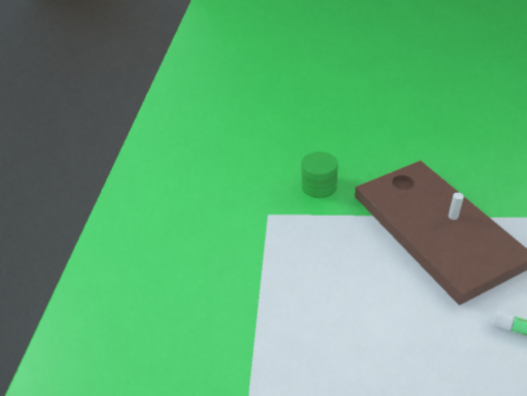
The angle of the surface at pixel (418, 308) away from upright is 90 deg.
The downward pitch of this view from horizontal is 43 deg.
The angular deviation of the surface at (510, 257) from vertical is 90 deg.
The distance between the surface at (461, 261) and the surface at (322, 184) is 5 inches.
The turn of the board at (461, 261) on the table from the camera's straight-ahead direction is 23 deg.
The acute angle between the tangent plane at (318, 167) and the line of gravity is 90 deg.
